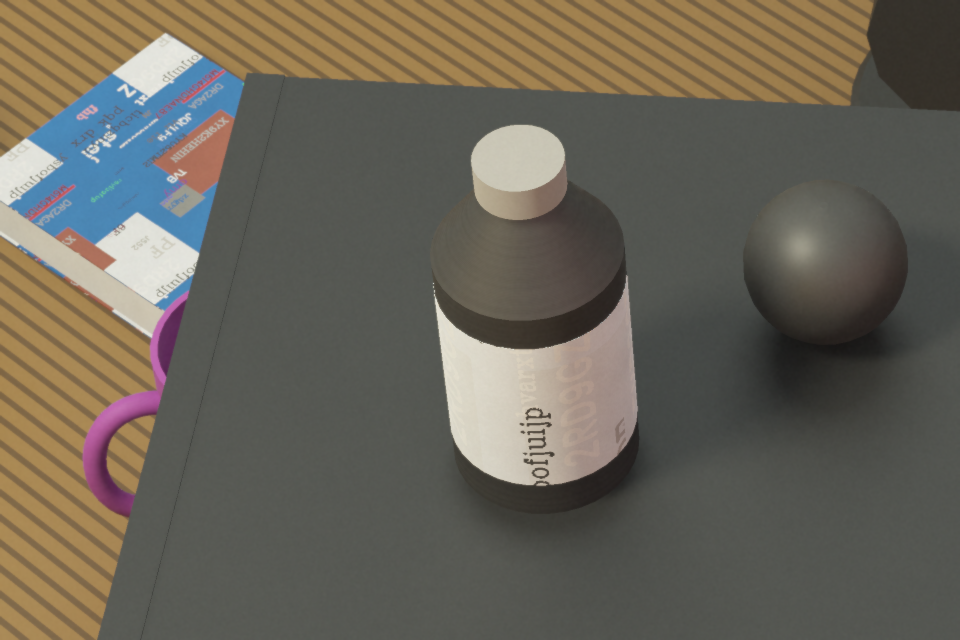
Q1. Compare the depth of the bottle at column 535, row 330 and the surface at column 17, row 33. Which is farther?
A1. The surface at column 17, row 33.

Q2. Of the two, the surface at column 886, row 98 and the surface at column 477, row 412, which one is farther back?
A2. The surface at column 886, row 98.

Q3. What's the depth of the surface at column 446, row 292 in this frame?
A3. 1.46m.

